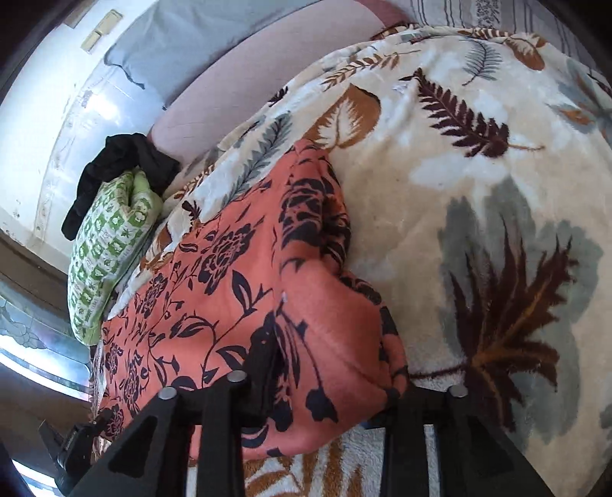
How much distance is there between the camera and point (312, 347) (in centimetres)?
7.3

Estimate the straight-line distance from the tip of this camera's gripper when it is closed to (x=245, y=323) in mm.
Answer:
42

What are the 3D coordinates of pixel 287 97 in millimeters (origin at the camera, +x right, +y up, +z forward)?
(-45, 342, 374)

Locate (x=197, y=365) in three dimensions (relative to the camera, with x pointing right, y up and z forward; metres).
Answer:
(-0.078, -0.066, 0.139)

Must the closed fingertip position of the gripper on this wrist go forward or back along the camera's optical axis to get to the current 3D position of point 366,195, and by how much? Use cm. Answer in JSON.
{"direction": "forward", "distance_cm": 4.7}

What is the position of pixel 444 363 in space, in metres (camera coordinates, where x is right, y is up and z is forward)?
(0.067, -0.046, 0.096)

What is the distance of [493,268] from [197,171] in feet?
1.823

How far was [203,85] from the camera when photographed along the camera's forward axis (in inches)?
15.03

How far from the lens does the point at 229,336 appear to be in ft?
0.453

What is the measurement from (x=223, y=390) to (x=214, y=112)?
1.801 feet

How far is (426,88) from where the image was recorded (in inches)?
7.60

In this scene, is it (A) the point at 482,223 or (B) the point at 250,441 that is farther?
(A) the point at 482,223

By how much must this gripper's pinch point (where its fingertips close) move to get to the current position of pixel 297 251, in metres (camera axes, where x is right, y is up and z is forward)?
(-0.006, 0.044, -0.033)

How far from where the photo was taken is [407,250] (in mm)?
135

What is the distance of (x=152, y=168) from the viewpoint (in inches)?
17.27

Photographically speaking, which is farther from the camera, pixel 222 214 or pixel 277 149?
pixel 277 149

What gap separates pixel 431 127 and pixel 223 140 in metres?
0.440

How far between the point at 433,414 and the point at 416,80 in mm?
324

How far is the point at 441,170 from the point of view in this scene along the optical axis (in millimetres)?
143

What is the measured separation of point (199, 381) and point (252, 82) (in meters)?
0.546

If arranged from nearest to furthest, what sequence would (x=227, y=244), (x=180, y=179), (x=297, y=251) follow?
(x=297, y=251) < (x=227, y=244) < (x=180, y=179)

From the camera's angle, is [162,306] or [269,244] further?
[162,306]

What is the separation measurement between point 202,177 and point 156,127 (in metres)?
0.262

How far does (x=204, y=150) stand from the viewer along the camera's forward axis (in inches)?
17.73

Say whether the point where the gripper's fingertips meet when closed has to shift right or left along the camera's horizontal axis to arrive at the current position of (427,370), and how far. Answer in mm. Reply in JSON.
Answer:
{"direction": "right", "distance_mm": 57}

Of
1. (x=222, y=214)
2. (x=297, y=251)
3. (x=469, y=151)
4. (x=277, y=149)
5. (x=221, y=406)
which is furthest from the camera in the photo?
(x=277, y=149)

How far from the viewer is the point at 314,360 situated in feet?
0.235
